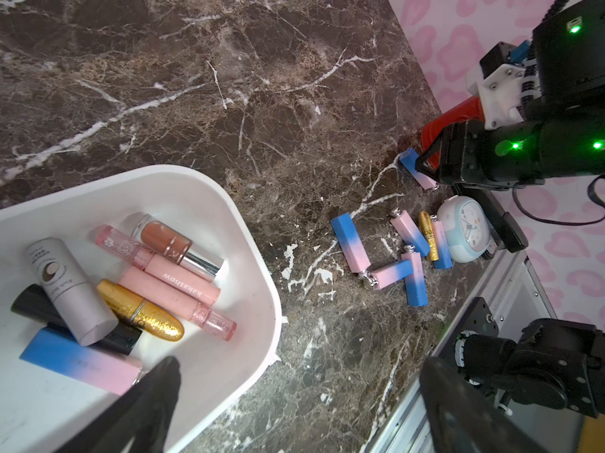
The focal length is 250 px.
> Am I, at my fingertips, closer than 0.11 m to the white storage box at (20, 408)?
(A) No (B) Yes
A
